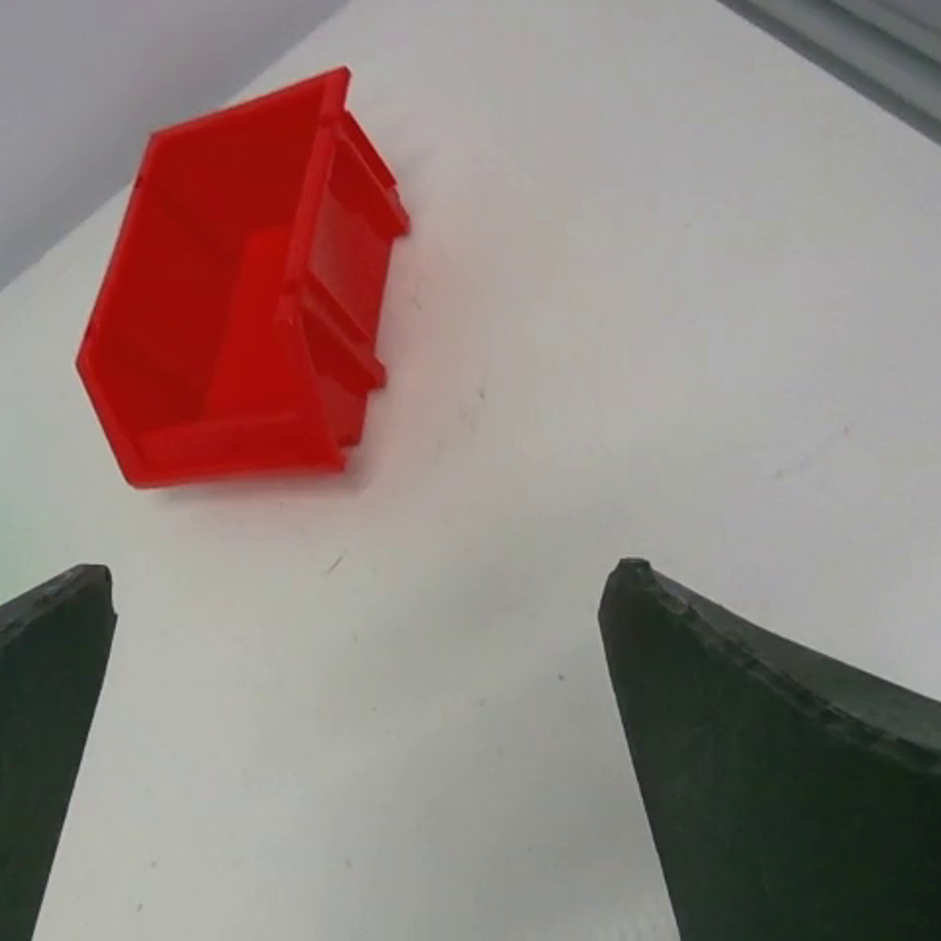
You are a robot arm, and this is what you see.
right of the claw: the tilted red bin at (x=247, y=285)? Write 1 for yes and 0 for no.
0
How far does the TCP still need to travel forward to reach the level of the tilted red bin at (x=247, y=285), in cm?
About 28.9 cm
